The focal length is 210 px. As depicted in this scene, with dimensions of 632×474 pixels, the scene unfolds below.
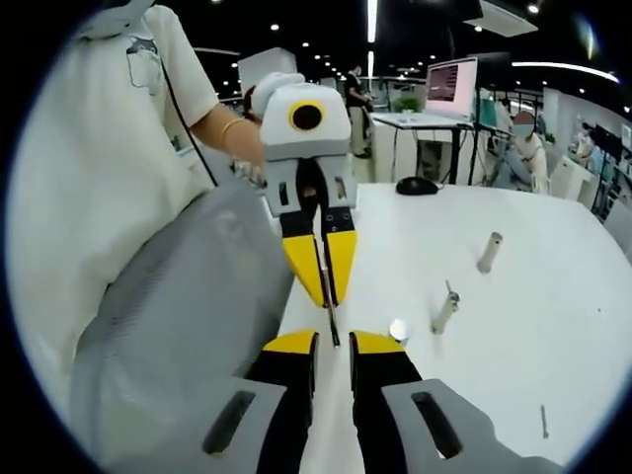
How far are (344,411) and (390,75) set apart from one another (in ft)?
19.513

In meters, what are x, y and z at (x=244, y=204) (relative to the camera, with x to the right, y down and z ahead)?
(-0.117, -0.050, 0.276)

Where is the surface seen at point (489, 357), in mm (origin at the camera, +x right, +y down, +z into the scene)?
(183, 133, 155)

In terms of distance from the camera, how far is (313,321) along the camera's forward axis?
24.0 cm

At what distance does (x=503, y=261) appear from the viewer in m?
0.263

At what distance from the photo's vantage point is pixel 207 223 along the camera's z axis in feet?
0.753

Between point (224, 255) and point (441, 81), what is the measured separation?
2.901ft

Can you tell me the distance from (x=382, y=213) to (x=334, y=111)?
30.2 centimetres

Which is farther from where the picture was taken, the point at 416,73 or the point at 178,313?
the point at 416,73

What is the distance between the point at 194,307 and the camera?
188mm

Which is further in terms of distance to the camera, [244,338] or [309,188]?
[244,338]

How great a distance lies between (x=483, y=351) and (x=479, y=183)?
2.272 metres

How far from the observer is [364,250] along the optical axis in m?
0.334

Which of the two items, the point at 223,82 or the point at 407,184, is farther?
the point at 223,82

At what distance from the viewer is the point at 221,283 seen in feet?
0.750

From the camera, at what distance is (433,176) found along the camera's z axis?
2260 mm

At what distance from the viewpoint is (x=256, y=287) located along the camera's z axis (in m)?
0.276

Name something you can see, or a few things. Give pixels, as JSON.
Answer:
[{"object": "thin dark metal cotter pin", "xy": [333, 325]}]
